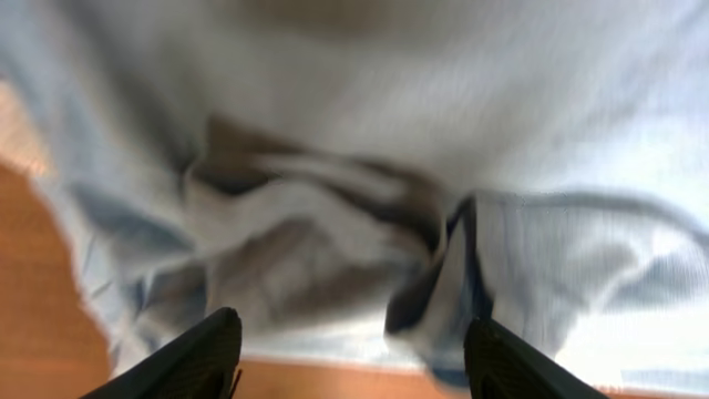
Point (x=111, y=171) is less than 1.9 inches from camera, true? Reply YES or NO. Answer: NO.
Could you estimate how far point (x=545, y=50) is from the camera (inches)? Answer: About 3.3 inches.
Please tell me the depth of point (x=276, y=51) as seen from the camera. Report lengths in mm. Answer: About 93 millimeters.
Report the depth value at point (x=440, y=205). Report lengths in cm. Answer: About 11.7 centimeters.
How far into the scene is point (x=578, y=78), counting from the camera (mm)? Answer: About 87 millimeters.
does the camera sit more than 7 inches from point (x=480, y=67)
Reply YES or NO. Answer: NO.
